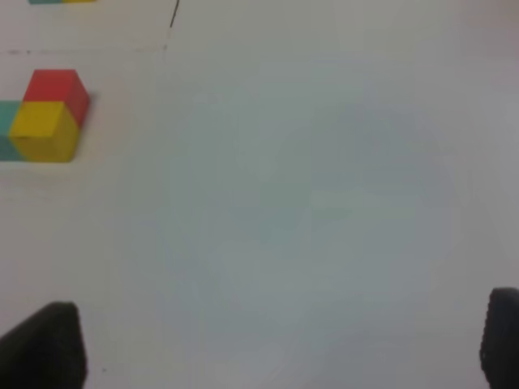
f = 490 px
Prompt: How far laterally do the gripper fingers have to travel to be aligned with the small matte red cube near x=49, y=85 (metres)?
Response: Something like 0.186 m left.

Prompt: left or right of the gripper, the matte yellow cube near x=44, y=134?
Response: Going by the photo, left.

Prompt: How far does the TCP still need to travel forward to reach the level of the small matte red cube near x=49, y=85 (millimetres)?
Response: About 370 mm along the axis.

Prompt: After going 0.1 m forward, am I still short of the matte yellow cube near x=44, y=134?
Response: yes

